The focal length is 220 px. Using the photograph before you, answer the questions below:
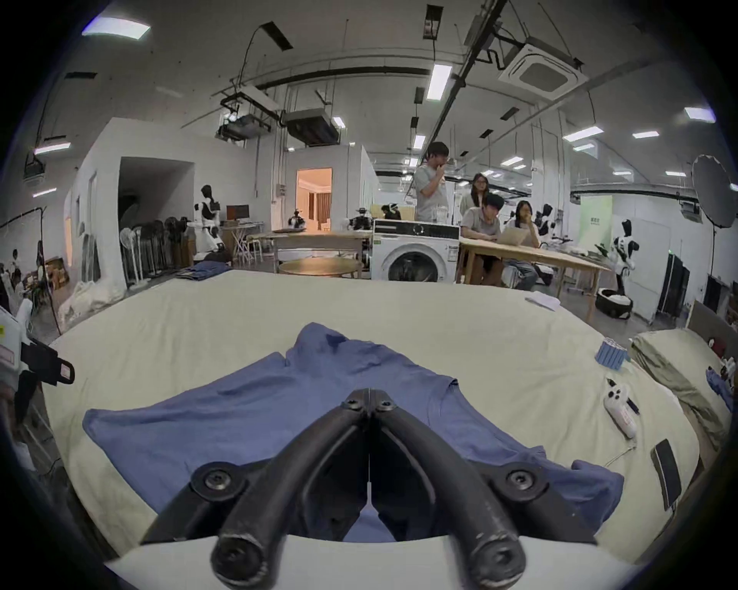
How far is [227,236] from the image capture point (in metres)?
3.960

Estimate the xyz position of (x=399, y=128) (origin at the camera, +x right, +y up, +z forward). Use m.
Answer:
(1.210, 6.568, 6.966)

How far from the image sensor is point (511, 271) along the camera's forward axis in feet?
7.804

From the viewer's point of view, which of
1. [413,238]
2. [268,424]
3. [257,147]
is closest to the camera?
[268,424]

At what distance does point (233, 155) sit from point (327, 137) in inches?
102.58

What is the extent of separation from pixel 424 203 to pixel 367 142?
25.210ft

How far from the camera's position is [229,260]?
131.02 inches

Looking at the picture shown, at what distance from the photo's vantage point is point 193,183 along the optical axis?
10.946ft

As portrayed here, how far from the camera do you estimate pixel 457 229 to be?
4.392 ft

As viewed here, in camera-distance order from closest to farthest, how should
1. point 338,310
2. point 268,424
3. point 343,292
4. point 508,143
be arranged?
point 268,424 → point 338,310 → point 343,292 → point 508,143

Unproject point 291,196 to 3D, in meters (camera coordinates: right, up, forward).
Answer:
(-2.343, 3.016, 5.963)

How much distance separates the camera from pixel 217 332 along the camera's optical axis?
46.9 cm

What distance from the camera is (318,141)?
5.049 meters

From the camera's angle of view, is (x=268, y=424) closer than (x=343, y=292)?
Yes

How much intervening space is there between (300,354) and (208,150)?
5.921m

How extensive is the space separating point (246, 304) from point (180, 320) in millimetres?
231

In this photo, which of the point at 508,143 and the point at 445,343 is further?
the point at 508,143

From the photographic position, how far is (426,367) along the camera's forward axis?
0.406 m

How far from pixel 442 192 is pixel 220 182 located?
523.9 centimetres

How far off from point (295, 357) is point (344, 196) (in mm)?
6283

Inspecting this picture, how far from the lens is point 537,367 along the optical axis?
37.9 centimetres

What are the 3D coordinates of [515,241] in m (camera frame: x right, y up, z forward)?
(1.325, 0.489, 1.651)
